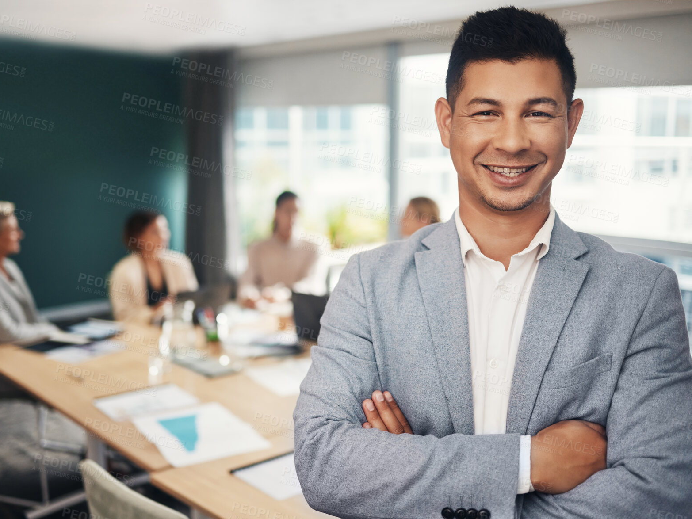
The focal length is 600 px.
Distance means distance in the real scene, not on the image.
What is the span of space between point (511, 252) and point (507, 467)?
451 mm

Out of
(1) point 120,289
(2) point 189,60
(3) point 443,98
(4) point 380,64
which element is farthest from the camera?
(2) point 189,60

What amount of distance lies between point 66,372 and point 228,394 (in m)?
0.89

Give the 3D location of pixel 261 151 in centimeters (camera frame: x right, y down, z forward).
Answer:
(-103, -132, 737)

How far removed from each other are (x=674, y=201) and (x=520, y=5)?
1.91m

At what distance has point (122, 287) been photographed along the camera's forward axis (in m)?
4.09

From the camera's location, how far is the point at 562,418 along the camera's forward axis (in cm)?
121

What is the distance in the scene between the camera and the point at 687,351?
1.19 m

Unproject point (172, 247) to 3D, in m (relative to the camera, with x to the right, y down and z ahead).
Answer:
(-2.22, -0.16, 7.72)

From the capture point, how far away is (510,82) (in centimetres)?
117

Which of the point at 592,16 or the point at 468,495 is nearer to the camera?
the point at 468,495

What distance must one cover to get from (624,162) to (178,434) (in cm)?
412

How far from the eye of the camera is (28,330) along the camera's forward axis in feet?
11.3

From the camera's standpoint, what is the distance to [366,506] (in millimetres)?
1145

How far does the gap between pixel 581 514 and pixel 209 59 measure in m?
6.93

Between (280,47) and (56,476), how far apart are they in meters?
4.79

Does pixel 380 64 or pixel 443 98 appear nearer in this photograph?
pixel 443 98

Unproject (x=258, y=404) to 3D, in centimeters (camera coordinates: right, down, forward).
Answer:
(-36, 60, 248)

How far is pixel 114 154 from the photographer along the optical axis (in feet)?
22.8

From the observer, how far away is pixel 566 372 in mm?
1193

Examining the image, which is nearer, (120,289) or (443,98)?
(443,98)

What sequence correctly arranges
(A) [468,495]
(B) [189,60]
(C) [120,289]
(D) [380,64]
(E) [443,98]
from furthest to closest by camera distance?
(B) [189,60]
(D) [380,64]
(C) [120,289]
(E) [443,98]
(A) [468,495]

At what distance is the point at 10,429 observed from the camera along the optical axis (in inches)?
171
